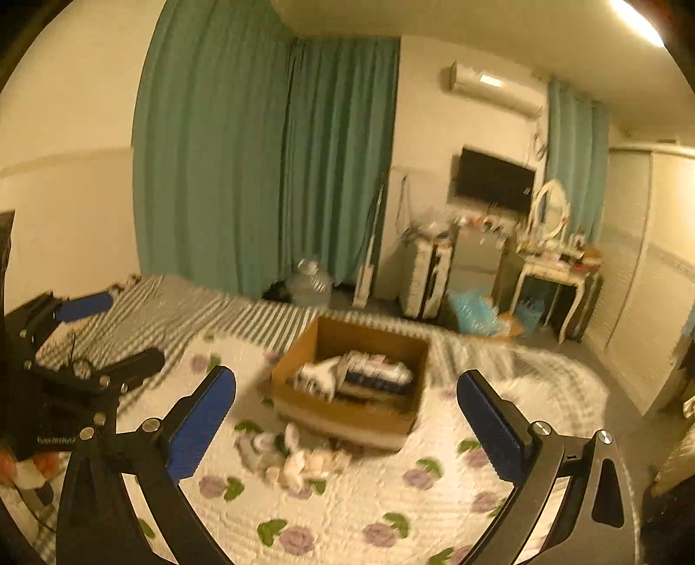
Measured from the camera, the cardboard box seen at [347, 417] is 34 cm away.
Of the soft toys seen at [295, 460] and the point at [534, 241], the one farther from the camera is the point at [534, 241].
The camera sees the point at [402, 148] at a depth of 196 cm.
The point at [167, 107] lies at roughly 73 cm from the camera.
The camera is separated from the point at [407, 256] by 210 cm.
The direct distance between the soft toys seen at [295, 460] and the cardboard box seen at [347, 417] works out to 10 cm.
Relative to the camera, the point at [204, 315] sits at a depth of 64 cm.
